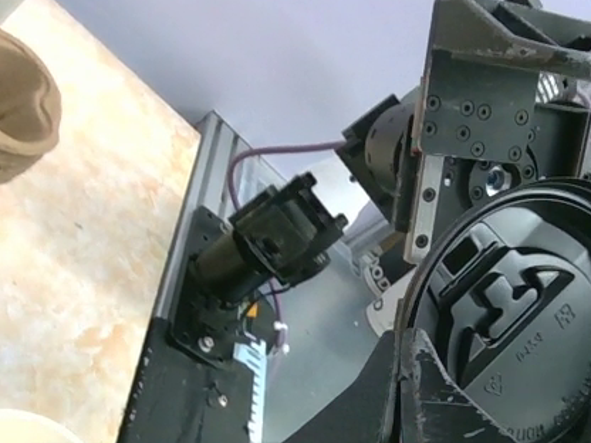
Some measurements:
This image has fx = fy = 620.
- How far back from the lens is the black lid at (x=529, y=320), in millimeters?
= 163
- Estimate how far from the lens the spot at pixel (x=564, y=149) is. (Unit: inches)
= 10.6
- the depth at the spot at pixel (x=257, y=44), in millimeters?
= 806
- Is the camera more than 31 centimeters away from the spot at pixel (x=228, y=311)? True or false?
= true
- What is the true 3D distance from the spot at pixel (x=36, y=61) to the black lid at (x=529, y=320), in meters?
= 0.423
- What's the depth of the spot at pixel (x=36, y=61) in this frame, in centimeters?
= 47.8
